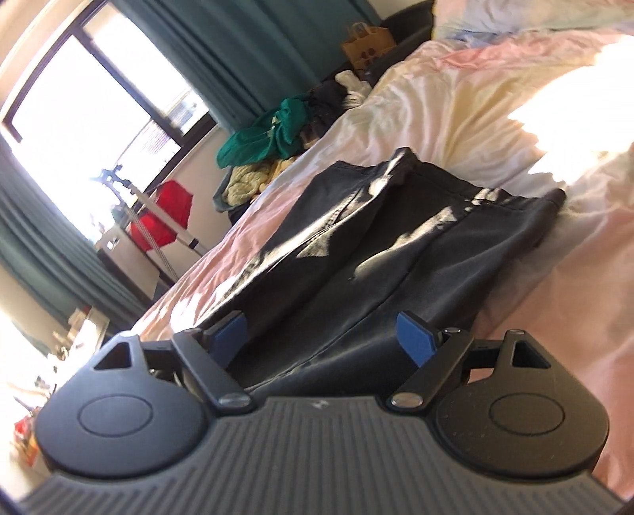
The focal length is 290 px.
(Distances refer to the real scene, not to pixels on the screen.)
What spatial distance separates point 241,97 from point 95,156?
112.3 centimetres

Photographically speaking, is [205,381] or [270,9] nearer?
[205,381]

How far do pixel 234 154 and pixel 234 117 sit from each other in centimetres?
25.6

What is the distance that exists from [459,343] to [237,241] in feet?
1.940

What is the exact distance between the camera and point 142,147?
1625mm

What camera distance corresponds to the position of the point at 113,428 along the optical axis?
39 millimetres

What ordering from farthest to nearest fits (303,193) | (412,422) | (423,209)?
(303,193) > (423,209) > (412,422)

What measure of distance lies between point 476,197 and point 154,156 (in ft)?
6.446

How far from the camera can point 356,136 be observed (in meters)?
0.609

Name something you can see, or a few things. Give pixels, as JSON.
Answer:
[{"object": "red-draped rack", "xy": [166, 214]}]

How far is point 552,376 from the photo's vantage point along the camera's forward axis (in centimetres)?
5.4

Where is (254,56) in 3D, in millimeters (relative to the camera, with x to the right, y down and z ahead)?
(-397, -1097, 1425)

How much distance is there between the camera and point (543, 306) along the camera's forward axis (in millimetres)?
178

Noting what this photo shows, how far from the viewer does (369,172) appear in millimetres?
481

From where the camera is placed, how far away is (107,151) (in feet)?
5.071

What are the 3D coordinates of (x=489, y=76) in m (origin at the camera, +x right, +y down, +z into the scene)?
(0.335, -0.343, 0.455)

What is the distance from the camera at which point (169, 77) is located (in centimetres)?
146.5

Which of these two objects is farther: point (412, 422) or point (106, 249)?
point (106, 249)
